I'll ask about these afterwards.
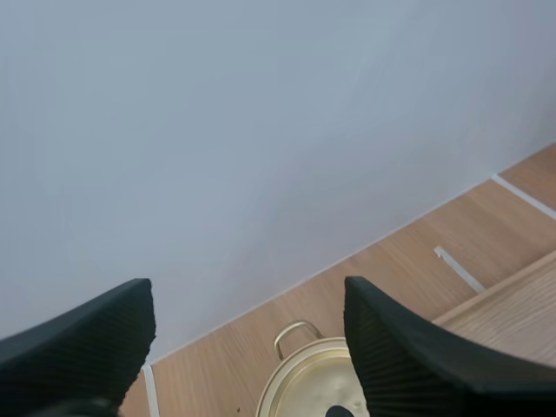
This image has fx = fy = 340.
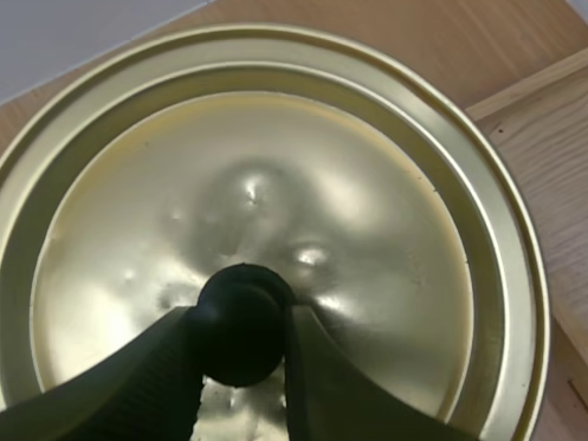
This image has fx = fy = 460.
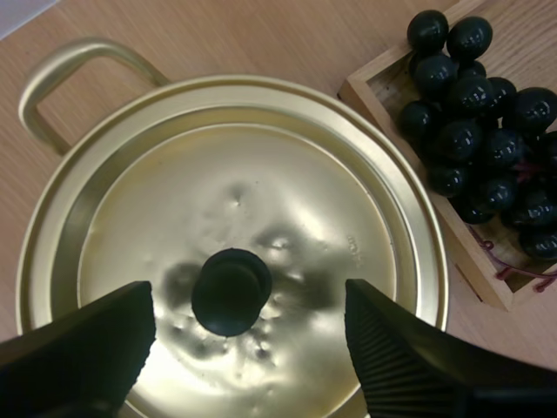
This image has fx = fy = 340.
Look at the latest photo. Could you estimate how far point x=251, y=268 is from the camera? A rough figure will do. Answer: 12 centimetres
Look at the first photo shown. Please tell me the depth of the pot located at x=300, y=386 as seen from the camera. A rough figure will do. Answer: 35 centimetres
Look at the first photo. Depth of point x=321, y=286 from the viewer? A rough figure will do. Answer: 50 centimetres
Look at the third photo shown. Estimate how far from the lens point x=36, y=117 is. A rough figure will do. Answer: 13 centimetres
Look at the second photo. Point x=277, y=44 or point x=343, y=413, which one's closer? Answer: Point x=343, y=413
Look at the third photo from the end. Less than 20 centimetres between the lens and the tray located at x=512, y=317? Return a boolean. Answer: False
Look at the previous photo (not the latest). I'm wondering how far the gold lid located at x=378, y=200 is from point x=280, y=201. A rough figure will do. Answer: 3 centimetres
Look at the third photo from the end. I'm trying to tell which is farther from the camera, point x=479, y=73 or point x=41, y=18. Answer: Point x=479, y=73
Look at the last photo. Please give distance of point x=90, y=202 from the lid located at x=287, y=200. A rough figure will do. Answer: 8 centimetres
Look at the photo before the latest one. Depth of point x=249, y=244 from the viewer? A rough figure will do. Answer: 15 centimetres
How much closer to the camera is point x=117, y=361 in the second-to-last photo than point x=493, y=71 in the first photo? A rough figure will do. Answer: 31 centimetres
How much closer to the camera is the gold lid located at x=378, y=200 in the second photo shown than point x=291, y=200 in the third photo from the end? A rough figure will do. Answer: 24 centimetres
